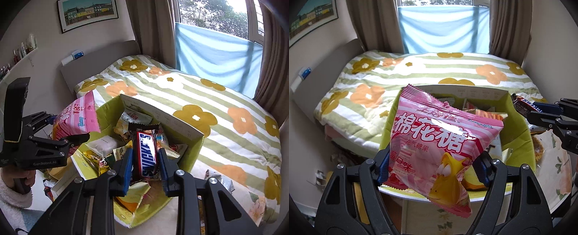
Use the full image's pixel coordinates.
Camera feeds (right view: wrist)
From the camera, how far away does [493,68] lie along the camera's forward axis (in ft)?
2.846

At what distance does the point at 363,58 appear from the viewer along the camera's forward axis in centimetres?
94.2

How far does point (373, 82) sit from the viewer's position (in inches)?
30.66

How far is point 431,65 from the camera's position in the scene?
0.917 meters

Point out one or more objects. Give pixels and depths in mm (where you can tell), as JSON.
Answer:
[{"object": "white floral table", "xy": [556, 144]}, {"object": "puffy pink marshmallow bag", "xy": [433, 137], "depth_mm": 76}, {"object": "open green cardboard box", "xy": [518, 130], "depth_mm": 213}, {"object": "bar", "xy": [522, 106]}]

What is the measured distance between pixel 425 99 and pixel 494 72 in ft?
3.121

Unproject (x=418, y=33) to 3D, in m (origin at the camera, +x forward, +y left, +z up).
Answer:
(1.135, 0.182, 0.962)

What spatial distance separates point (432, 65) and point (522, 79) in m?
0.854

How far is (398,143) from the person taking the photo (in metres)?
0.083

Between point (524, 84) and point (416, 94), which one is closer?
point (416, 94)

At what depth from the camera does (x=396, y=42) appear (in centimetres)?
114.5

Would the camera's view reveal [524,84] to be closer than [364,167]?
No

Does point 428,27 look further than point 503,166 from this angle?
Yes

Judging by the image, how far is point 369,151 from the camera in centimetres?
50.5

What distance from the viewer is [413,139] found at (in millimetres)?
80

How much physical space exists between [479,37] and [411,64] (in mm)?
957

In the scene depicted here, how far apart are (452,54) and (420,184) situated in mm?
1149

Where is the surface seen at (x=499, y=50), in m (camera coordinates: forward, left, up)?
(1.039, -0.816, 0.735)
